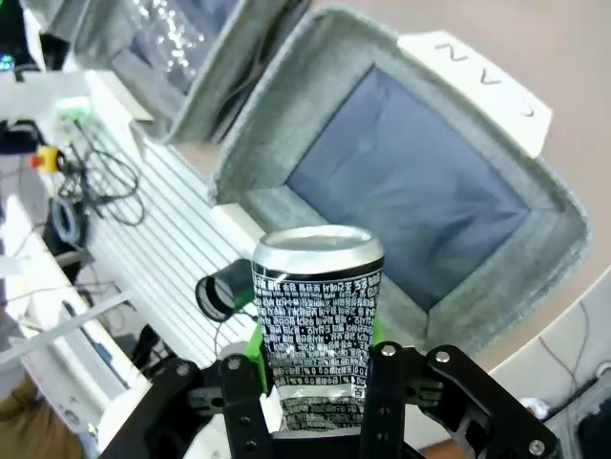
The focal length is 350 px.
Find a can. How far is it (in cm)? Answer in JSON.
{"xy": [317, 274], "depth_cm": 11.1}
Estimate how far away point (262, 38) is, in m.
0.309
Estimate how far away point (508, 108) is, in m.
0.208
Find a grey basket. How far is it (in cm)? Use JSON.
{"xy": [336, 43], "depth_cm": 28.5}
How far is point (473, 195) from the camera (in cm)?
30.9
